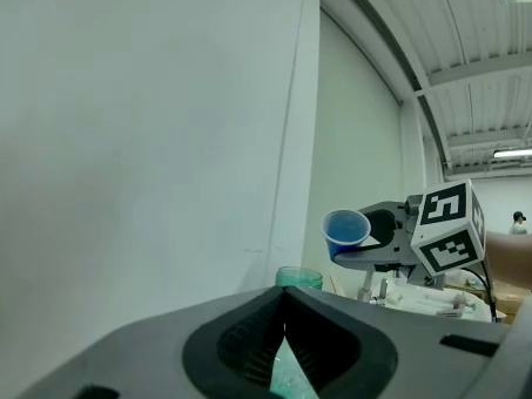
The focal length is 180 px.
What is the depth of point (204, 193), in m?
0.273
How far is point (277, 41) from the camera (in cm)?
37.6
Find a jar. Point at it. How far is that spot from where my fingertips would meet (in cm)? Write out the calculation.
Where the fingertips would meet: pixel (294, 281), depth ≈ 11.0 cm
Jar: pixel (300, 278), depth ≈ 21.2 cm
Ahead = object depth - fingertip depth = 21.2 - 11.0 = 10.2 cm
Right of the fingertips ≈ 1.4 cm
Down from the fingertips ≈ 4.6 cm
Total distance = √(ahead² + right² + down²) = √(10.2² + 1.4² + 4.6²) = 11.3 cm
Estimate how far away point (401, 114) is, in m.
1.692
